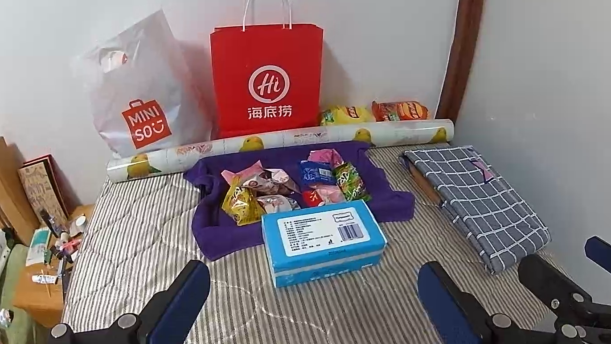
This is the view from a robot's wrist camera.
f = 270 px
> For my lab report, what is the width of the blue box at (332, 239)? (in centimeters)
10.0
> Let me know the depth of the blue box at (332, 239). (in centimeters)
35.3
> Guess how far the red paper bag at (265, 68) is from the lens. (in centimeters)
50.8
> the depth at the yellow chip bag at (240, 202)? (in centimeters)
40.9
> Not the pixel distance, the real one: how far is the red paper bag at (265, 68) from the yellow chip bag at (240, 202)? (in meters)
0.282
